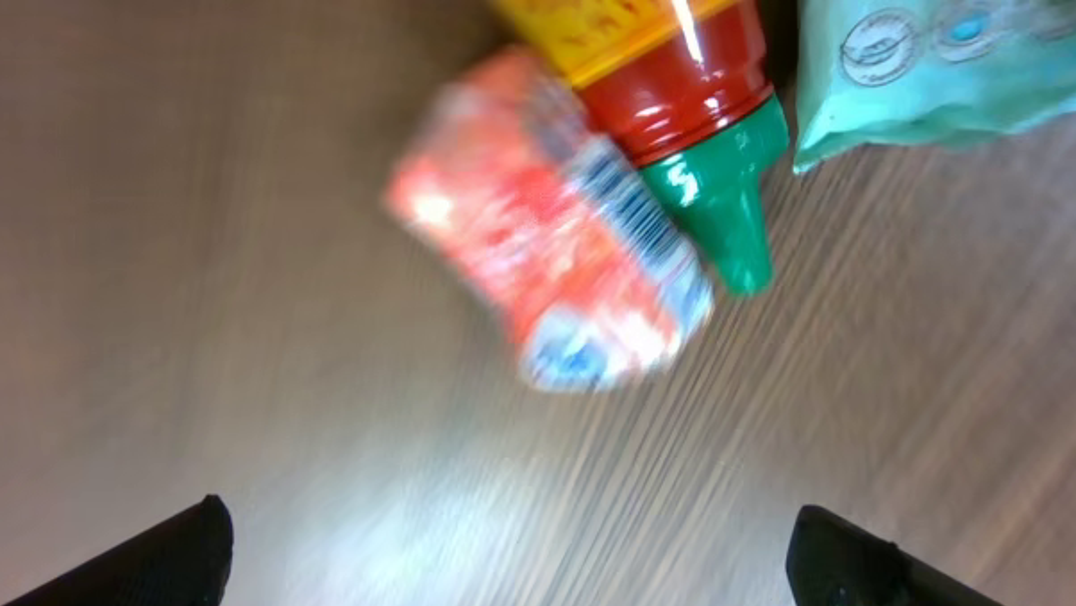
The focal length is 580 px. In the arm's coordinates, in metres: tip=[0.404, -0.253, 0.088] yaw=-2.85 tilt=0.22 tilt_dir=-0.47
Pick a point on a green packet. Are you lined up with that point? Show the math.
Green packet: pixel (949, 72)
Where the gripper would land: (549, 381)
Offset right in the picture ≈ 0.091 m
Offset up in the picture ≈ 0.079 m
Picture right, in the arm's axes = (cos(yaw), sin(yaw)) = (cos(-2.85), sin(-2.85)) = (-0.958, -0.287)
Picture up, in the arm's axes = (-sin(yaw), cos(yaw)) = (0.287, -0.958)
Move = offset right × picture right + offset up × picture up = 0.091 × (-0.958, -0.287) + 0.079 × (0.287, -0.958) = (-0.065, -0.102) m
Goal = tip + move = (0.404, -0.253) + (-0.065, -0.102) = (0.339, -0.355) m
Length of the move = √((-0.065)² + (-0.102)²) = 0.121 m
Lined up (within 0.02 m)? 0.121 ≥ 0.02, so no
